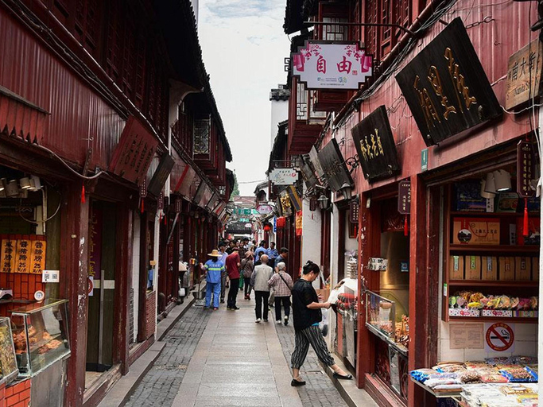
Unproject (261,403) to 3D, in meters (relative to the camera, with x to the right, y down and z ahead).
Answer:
(-0.14, 2.95, 8.74)

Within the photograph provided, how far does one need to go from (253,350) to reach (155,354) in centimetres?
224

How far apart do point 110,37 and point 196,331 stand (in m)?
8.55

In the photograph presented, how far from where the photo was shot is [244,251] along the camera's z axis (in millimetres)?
29010

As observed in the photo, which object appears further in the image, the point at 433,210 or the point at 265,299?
the point at 265,299

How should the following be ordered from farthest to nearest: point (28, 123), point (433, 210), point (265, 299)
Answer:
point (265, 299) > point (433, 210) > point (28, 123)

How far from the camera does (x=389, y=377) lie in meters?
8.31

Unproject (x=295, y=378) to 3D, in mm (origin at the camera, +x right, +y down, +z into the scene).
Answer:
(393, 2894, 9792)

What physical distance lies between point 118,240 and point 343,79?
4402 mm

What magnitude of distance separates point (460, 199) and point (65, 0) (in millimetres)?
4893

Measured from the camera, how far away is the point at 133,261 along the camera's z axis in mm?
11205

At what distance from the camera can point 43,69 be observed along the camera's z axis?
5430 mm

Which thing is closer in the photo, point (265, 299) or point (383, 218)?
point (383, 218)

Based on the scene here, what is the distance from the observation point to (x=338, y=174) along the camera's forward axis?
1109cm

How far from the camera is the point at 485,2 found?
16.1ft

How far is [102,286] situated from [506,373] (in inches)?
246

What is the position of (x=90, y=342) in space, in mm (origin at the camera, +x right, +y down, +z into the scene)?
(-2930, 2243, 9519)

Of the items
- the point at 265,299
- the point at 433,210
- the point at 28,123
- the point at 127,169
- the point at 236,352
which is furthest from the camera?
the point at 265,299

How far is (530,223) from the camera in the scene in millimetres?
6604

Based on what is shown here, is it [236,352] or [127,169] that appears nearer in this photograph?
[127,169]

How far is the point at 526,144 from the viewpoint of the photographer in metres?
4.14

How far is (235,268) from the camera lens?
1907 centimetres

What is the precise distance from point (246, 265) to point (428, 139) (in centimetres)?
1627
